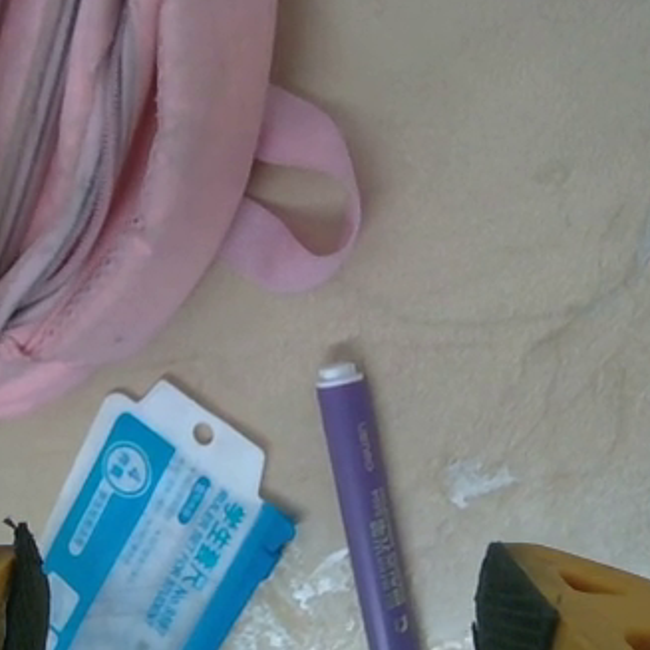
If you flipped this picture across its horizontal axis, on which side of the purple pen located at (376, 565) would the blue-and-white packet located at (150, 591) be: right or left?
left
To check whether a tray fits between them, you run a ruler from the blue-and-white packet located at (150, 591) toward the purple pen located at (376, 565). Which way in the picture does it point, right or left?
right
